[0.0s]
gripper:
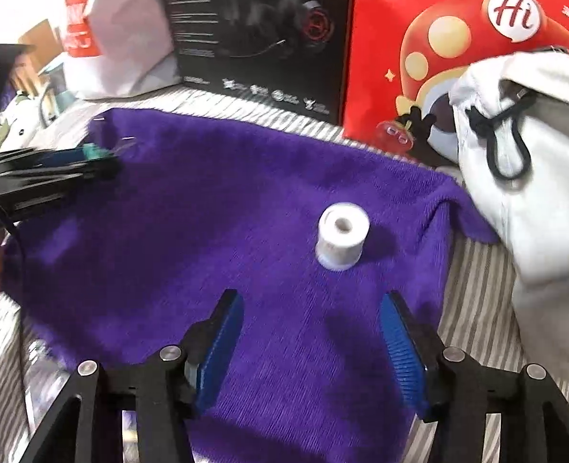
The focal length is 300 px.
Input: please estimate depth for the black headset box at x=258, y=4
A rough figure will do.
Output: 195 millimetres
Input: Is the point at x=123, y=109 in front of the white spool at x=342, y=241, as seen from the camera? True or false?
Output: false
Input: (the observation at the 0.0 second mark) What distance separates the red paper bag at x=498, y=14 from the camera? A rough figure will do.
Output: 98 millimetres
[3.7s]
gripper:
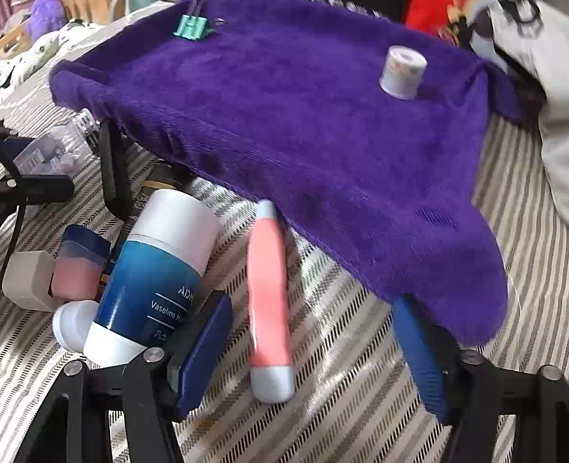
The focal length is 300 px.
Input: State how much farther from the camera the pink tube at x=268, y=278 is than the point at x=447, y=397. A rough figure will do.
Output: 57 millimetres
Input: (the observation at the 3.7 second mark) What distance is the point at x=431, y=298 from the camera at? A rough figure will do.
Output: 108 millimetres
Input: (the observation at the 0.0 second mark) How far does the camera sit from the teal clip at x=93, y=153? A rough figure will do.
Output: 218 millimetres
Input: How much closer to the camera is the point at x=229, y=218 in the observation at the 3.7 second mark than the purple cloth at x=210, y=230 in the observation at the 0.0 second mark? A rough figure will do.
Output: 63 millimetres
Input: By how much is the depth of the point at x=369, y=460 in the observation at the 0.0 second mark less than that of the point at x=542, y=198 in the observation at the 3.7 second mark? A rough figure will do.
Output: 32 millimetres
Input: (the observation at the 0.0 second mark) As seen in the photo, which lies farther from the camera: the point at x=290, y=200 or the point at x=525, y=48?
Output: the point at x=290, y=200
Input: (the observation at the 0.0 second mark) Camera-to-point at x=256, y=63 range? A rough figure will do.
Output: 249 millimetres
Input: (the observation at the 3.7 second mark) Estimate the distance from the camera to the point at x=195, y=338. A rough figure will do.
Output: 84 millimetres
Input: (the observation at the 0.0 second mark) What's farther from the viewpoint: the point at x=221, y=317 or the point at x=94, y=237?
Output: the point at x=94, y=237
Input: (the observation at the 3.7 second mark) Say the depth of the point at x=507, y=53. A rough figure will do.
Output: 133 millimetres
